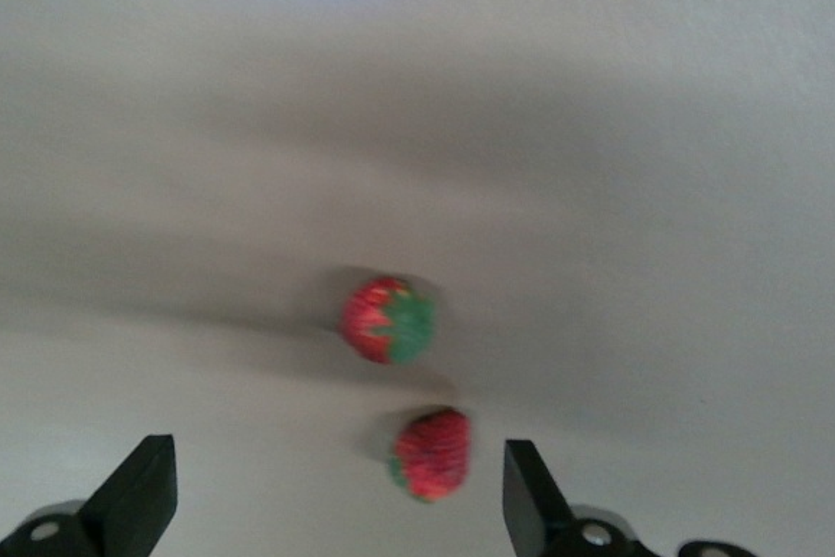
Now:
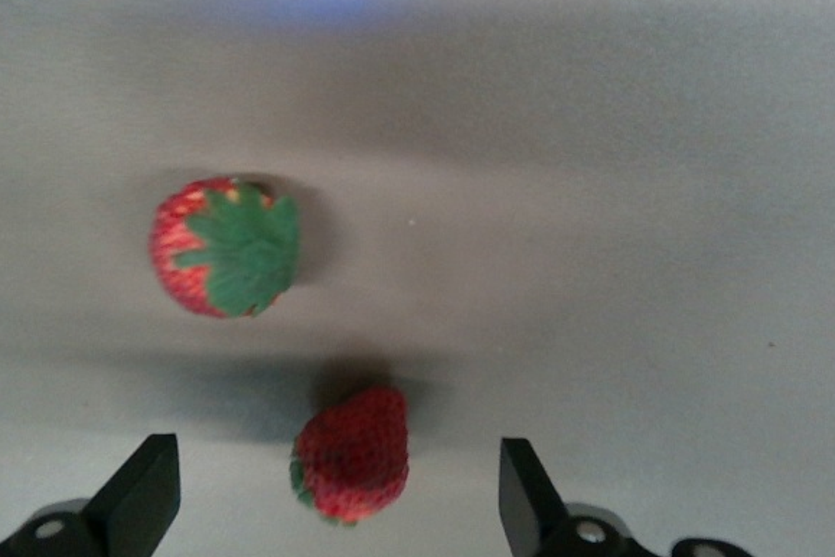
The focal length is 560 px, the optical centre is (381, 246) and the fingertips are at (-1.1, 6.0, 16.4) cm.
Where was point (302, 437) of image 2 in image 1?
[396, 443]
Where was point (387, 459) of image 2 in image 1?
[456, 459]
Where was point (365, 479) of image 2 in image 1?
[443, 472]
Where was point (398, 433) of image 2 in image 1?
[464, 442]
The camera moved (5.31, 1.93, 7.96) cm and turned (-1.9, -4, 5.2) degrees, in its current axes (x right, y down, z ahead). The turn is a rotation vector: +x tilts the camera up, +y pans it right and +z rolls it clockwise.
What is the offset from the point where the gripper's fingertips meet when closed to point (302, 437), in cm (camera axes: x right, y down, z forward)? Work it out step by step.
Same point in image 1: (396, 443)
Lens distortion: small
Without the rotation = (396, 443) rotated by (1.9, 4, -5.2) degrees = (452, 419)
Parallax in x = 452 - 302 = 150 px
Pixels from centre = 452 - 381 = 71 px
Depth = (focal length × move right - pixels from centre × move ahead) / parallax = (560 × 5.31 - 71 × 7.96) / 150 = (2973.6 - 565.16) / 150 = 2408.44 / 150 = 16.1 cm
Right of the camera = (x - centre x) × depth / focal length = (302 - 381) × 16.1 / 560 = -2.3 cm
Down from the camera = (y - centre y) × depth / focal length = (437 - 246) × 16.1 / 560 = 5.5 cm
From the fingertips = (right, down, depth) - fingertips = (-2.3, 5.5, 16.1) - (-1.1, 6.0, 16.4) = (-1.2, -0.5, -0.3) cm
Is that point where the fingertips would close? yes
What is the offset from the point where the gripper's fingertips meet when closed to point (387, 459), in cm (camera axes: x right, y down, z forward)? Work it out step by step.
Same point in image 1: (456, 459)
Lens distortion: small
Without the rotation = (456, 459) rotated by (1.9, 4, -5.2) degrees = (513, 431)
Parallax in x = 513 - 387 = 126 px
Pixels from centre = 513 - 381 = 132 px
Depth = (focal length × move right - pixels from centre × move ahead) / parallax = (560 × 5.31 - 132 × 7.96) / 126 = (2973.6 - 1050.72) / 126 = 1922.88 / 126 = 15.3 cm
Right of the camera = (x - centre x) × depth / focal length = (387 - 381) × 15.3 / 560 = 0.2 cm
Down from the camera = (y - centre y) × depth / focal length = (459 - 246) × 15.3 / 560 = 5.8 cm
From the fingertips = (right, down, depth) - fingertips = (0.2, 5.8, 15.3) - (-1.1, 6.0, 16.4) = (1.3, -0.2, -1.1) cm
Is that point where the fingertips would close? yes
